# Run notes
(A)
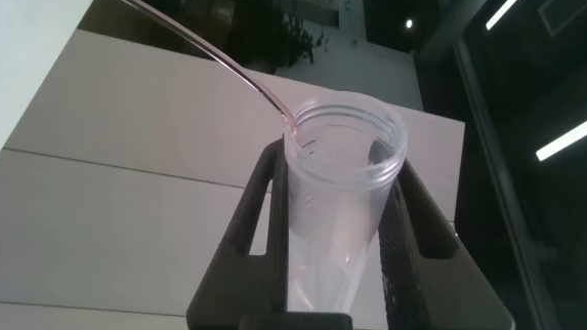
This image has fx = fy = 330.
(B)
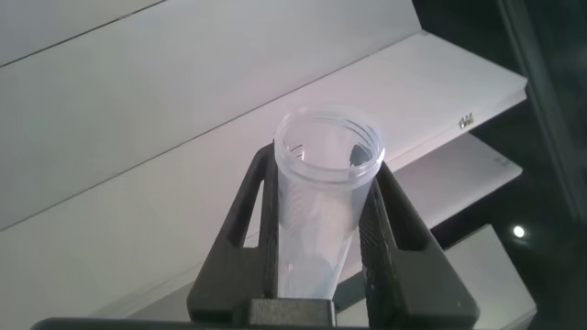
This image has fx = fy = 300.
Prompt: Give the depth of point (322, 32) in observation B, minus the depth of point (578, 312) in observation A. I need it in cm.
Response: -172 cm

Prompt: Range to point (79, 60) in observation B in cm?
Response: 81 cm

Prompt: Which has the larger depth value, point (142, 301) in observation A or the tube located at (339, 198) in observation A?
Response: point (142, 301) in observation A

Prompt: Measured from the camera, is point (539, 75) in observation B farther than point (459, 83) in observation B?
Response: yes

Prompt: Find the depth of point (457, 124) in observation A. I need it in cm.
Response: 128 cm

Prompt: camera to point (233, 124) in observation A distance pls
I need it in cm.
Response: 111 cm

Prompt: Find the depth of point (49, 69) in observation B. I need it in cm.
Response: 80 cm

